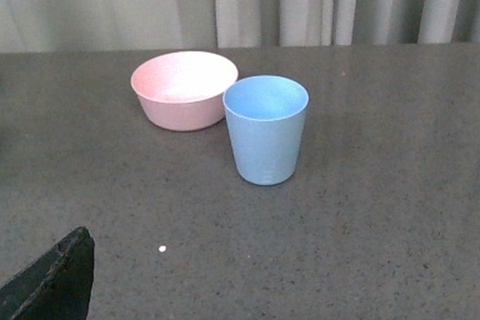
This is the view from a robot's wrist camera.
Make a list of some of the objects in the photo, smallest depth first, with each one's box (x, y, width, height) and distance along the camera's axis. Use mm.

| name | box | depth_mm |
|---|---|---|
| light blue cup | [224, 75, 85, 110] | 492 |
| pink bowl | [131, 51, 107, 80] | 611 |

